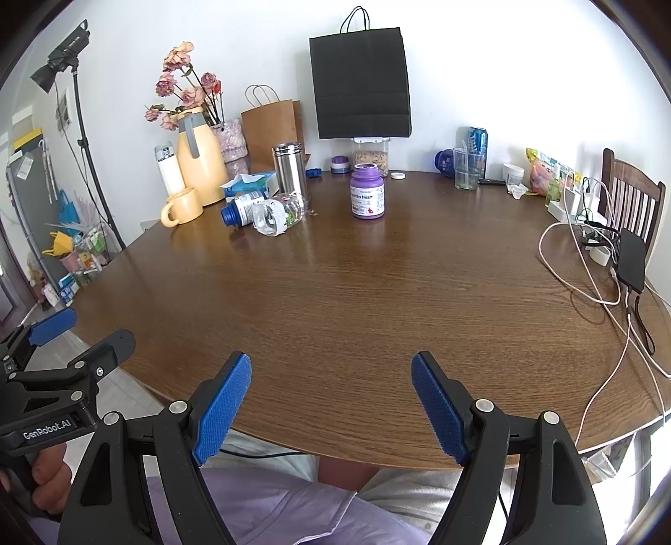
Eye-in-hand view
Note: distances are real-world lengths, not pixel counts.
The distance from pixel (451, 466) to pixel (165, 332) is thirty-six centimetres.
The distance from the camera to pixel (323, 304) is thirty-one centimetres.
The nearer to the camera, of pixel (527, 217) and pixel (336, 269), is pixel (336, 269).
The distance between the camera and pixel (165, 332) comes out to thirty centimetres.
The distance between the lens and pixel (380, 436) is eighteen centimetres.
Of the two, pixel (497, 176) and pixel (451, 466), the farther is pixel (497, 176).
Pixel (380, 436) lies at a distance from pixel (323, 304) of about seventeen centimetres.
